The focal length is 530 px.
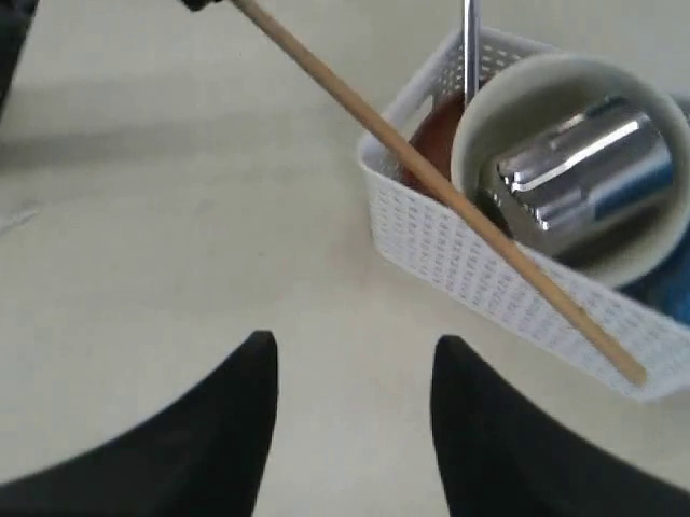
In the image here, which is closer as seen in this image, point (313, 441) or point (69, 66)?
point (313, 441)

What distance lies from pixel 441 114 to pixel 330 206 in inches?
3.92

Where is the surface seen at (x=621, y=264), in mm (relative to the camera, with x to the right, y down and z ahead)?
(145, 15, 281)

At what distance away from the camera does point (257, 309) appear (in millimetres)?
336

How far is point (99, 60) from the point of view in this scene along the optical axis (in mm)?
472

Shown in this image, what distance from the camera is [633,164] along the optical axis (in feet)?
0.906

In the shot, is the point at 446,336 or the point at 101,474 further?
the point at 446,336

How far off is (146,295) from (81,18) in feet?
1.046

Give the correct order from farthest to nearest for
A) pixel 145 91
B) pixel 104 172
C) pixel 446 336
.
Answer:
1. pixel 145 91
2. pixel 104 172
3. pixel 446 336

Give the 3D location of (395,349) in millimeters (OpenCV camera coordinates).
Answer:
(31, 69, 324)

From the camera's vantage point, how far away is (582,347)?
29.7 centimetres

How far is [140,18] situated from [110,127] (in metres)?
0.144

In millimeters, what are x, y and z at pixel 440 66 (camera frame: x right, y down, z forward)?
(62, -110, 344)

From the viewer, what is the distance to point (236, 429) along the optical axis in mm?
81

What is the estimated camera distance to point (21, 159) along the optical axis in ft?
1.337

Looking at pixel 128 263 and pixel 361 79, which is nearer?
pixel 128 263

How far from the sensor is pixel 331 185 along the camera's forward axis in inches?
15.47

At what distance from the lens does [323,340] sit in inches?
12.79

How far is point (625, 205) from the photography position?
0.926 feet

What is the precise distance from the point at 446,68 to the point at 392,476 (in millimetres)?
250

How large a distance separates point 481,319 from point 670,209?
121mm

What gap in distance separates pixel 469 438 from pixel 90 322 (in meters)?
0.298

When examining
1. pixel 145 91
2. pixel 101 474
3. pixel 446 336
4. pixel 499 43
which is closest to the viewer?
pixel 101 474
